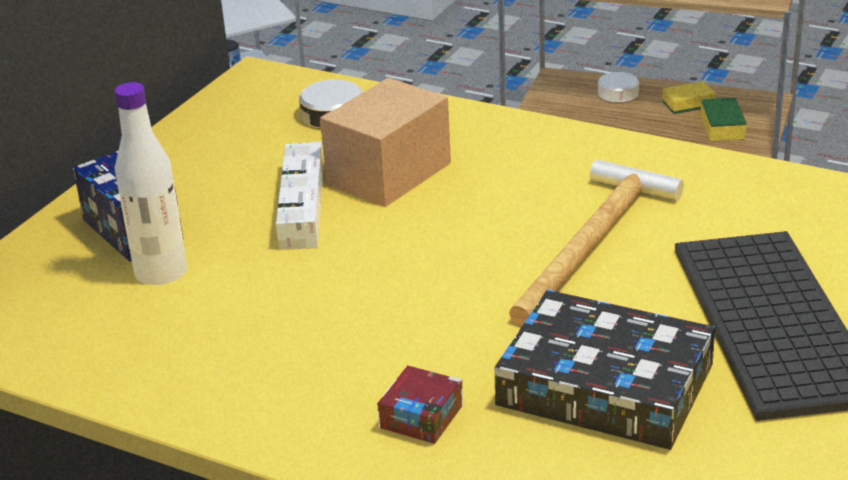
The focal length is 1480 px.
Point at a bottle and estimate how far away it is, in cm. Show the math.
Pixel: (147, 194)
Endpoints: (118, 188), (172, 178)
Size in pixels = √((172 - 118)² + (188 - 178)²) = 55 px
Actual size ≈ 5.9 cm
Distance = focal length · actual size / size in pixels = 1480 · 5.9 / 55 = 158.8 cm
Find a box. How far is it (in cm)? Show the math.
Pixel: (300, 196)
Endpoints: (279, 194), (321, 197)
Size in pixels = √((321 - 279)² + (197 - 194)²) = 42 px
Actual size ≈ 5.0 cm
Distance = focal length · actual size / size in pixels = 1480 · 5.0 / 42 = 176.2 cm
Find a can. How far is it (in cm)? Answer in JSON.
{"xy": [325, 99], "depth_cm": 195.0}
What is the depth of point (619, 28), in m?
4.176
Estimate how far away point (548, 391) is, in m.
1.419
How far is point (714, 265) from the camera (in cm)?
161.5
